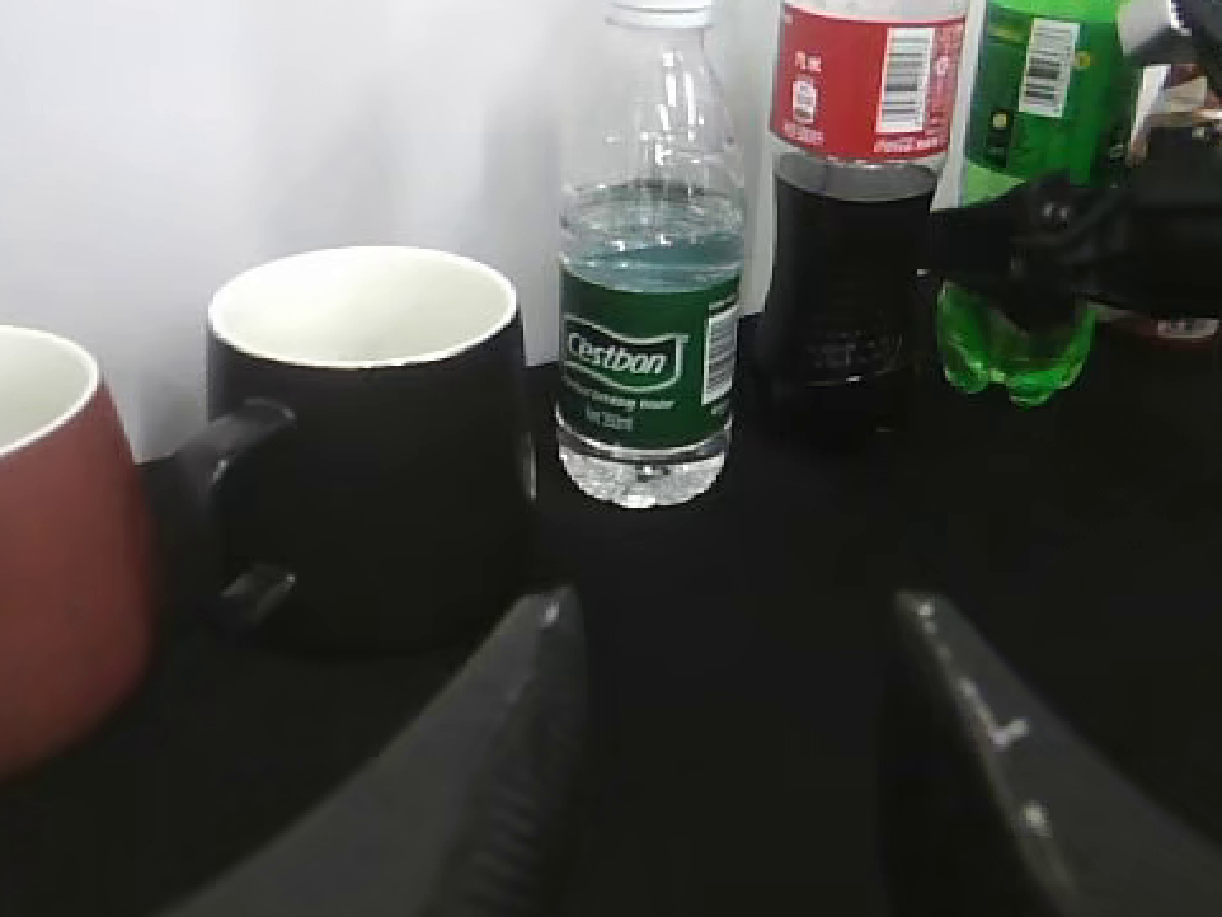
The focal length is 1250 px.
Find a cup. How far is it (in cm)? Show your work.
Location: (24, 608)
Edges: (22, 331), (22, 768)
Size in pixels = 768 - 331 = 437 px
Physical size ≈ 9.8 cm
Depth = focal length · physical size / size in pixels = 1250 · 9.8 / 437 = 28.0 cm
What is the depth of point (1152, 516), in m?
0.40
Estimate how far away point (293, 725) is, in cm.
29.5
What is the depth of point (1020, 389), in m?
0.47
